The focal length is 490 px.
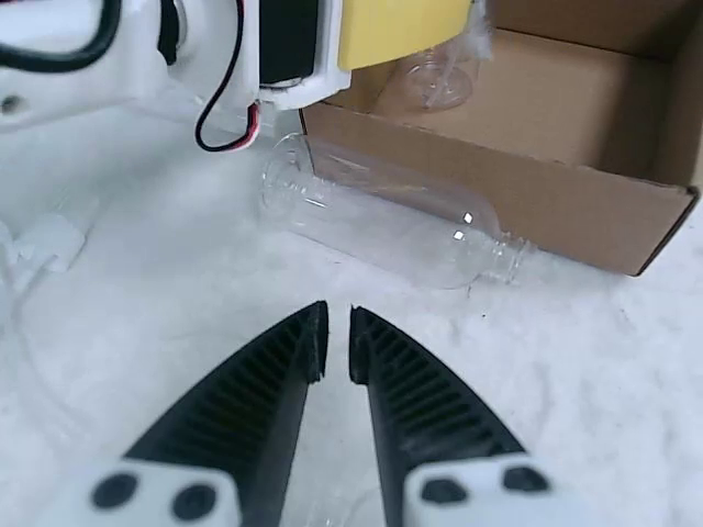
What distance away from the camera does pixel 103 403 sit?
0.19 metres

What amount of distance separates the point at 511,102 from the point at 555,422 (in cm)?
17.4

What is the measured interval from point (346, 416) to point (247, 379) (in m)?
0.09

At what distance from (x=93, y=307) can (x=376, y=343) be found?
0.15 meters

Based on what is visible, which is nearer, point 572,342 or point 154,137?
point 572,342

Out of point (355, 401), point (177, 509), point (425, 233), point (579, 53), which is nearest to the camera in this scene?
point (177, 509)

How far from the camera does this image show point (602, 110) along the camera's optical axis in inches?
10.35

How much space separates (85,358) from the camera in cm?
20.0

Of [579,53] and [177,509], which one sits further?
[579,53]

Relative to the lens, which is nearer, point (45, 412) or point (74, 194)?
point (45, 412)

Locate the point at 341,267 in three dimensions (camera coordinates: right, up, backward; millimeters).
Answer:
(-9, -2, -217)

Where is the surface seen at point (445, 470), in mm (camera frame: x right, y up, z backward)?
(13, -33, -79)

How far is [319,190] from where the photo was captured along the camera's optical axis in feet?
0.80

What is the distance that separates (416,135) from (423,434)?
5.21 inches

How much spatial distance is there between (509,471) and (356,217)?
6.45 inches

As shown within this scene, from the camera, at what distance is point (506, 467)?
0.08 metres

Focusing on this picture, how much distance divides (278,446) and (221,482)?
24mm

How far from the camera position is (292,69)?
0.15 metres

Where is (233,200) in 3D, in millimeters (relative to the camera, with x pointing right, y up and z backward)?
(-63, 31, -242)

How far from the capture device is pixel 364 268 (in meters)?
0.22

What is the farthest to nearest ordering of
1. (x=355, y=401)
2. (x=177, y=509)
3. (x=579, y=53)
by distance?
(x=579, y=53) → (x=355, y=401) → (x=177, y=509)

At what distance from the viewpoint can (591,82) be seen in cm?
27.5

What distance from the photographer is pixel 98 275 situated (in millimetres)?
222
